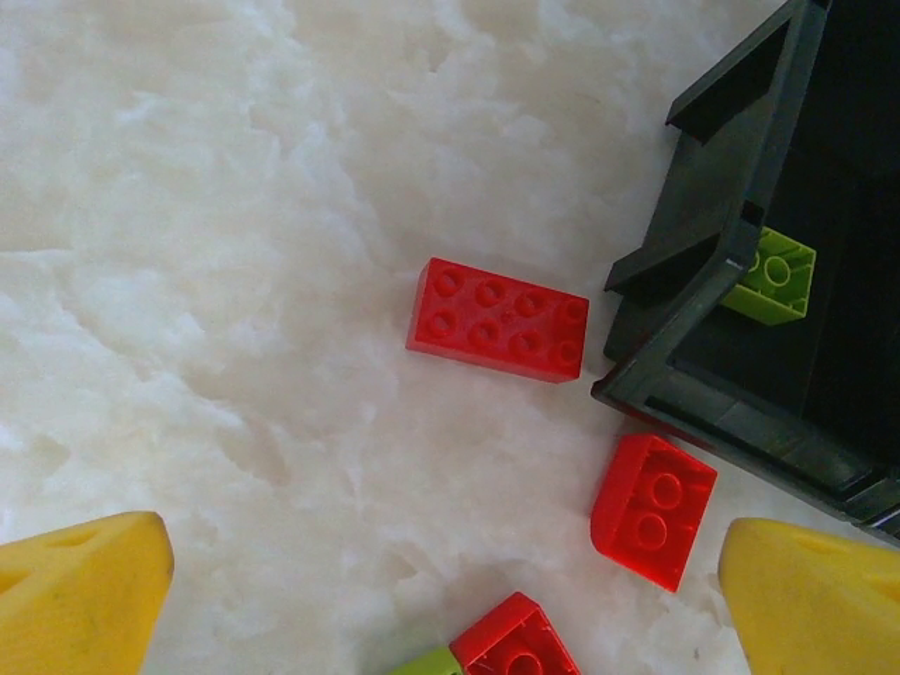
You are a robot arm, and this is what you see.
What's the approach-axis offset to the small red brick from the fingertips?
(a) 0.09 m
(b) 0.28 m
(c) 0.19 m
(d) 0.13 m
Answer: (a) 0.09 m
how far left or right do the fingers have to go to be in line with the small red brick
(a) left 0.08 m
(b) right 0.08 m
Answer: (b) right 0.08 m
